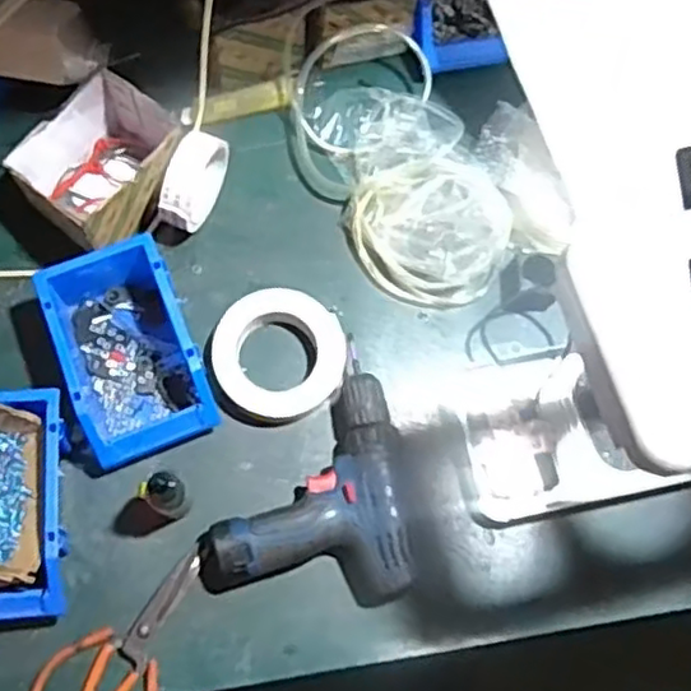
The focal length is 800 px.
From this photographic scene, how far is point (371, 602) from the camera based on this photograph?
0.699 metres

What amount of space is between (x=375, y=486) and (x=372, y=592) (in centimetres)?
8.6

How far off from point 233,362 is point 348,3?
37.7 centimetres

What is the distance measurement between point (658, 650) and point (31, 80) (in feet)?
4.293

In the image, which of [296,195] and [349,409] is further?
[296,195]

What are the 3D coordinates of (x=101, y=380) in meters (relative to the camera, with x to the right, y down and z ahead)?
(-0.231, 0.033, 0.737)

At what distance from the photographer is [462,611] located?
71.8 centimetres

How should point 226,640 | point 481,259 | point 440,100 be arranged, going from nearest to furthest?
1. point 226,640
2. point 481,259
3. point 440,100

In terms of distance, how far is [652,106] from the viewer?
2.592ft

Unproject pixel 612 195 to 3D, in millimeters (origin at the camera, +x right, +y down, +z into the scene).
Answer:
(246, -141, 762)

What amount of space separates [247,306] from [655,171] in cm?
40.5

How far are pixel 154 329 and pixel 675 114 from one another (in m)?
0.545

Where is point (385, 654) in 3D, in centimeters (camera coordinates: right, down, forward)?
(3.2, 26.1, 70.5)

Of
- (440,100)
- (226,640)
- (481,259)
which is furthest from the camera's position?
(440,100)

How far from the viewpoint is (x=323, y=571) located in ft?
2.400

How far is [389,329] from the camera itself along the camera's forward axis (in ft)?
2.586

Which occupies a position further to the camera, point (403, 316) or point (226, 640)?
point (403, 316)

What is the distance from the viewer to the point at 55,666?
0.669 metres

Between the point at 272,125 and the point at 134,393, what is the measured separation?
32.1cm

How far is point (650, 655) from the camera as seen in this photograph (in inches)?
55.79

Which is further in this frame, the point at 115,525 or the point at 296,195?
the point at 296,195

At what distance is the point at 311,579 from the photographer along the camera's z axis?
2.400 feet

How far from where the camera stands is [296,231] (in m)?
0.801
